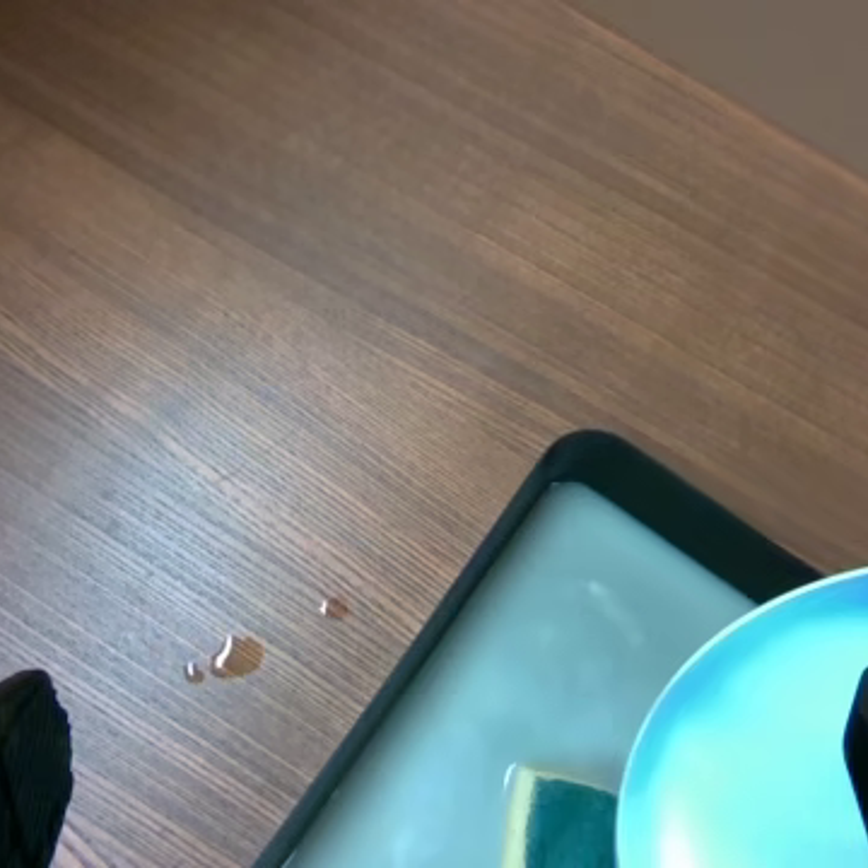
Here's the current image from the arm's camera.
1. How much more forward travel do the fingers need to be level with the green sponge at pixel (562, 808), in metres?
0.12 m
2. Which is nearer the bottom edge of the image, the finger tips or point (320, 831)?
Point (320, 831)
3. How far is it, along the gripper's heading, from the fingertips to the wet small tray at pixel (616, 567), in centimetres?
21 cm
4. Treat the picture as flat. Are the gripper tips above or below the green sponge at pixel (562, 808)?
Above
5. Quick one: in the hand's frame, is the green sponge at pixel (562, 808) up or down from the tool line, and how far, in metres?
Down 0.16 m
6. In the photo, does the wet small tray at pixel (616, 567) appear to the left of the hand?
Nope
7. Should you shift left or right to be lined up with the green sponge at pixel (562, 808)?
Right
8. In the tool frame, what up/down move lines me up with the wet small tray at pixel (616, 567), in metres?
Down 0.13 m
